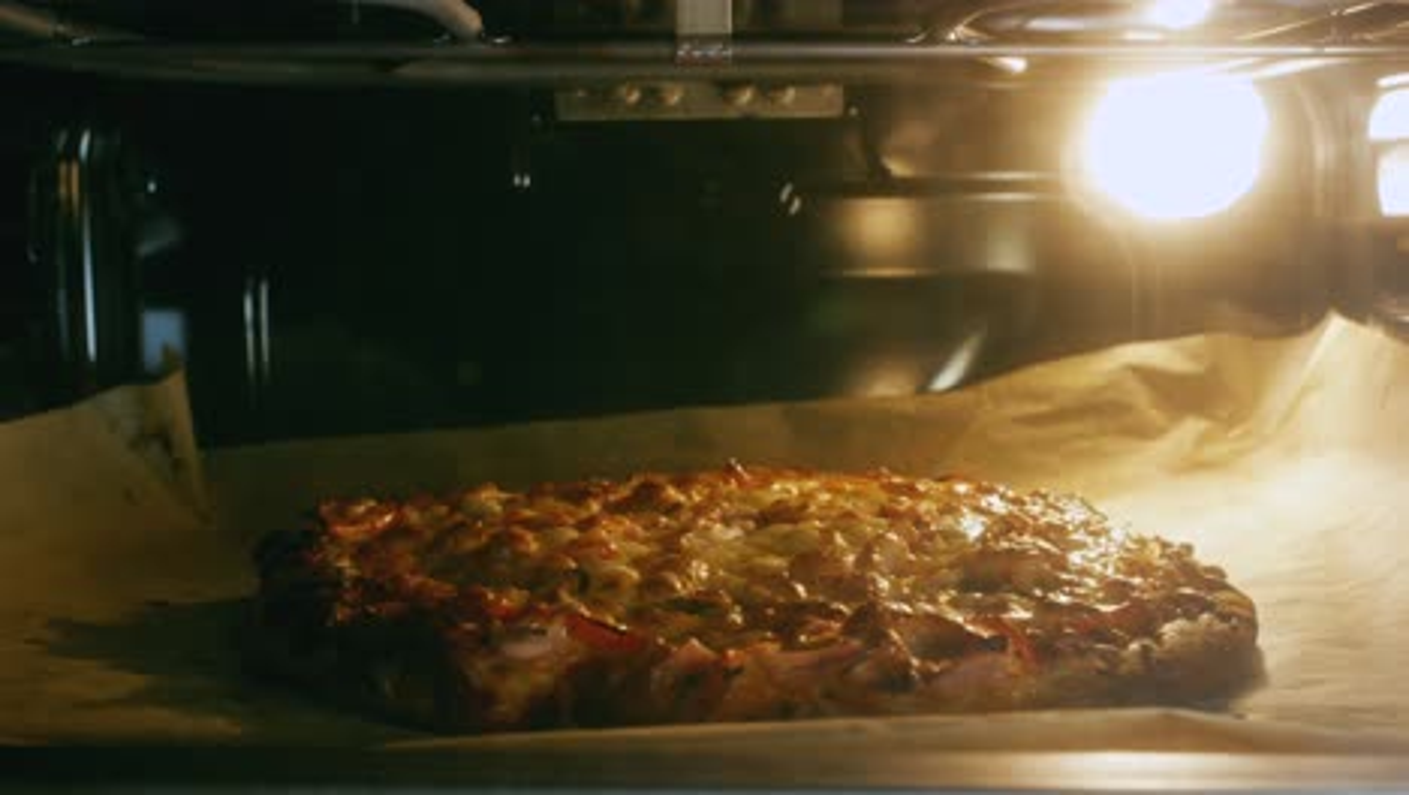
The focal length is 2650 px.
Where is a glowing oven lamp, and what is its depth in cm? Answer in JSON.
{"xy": [1175, 146], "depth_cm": 90.0}
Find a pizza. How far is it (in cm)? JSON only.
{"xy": [739, 600], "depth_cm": 73.4}
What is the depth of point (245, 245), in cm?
88.9
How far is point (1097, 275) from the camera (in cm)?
91.5
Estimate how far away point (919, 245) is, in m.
0.893
